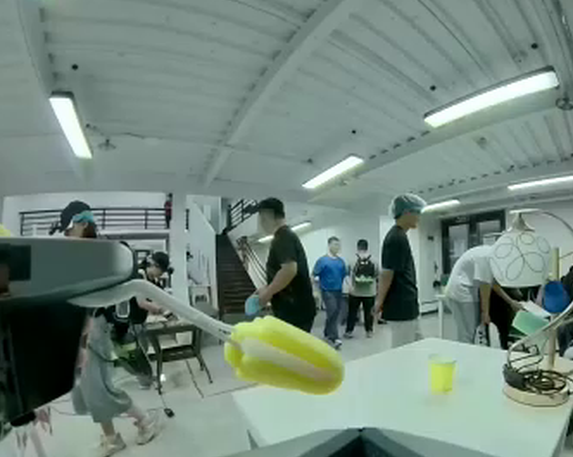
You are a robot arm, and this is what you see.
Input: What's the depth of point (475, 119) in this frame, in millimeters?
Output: Roughly 2519 millimeters
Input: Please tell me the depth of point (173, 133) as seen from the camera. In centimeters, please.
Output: Roughly 342.8 centimeters
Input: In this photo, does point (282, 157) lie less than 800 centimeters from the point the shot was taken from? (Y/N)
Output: Y
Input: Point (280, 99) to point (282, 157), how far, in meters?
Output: Roughly 1.302 meters
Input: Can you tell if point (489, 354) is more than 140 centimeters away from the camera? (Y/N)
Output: N
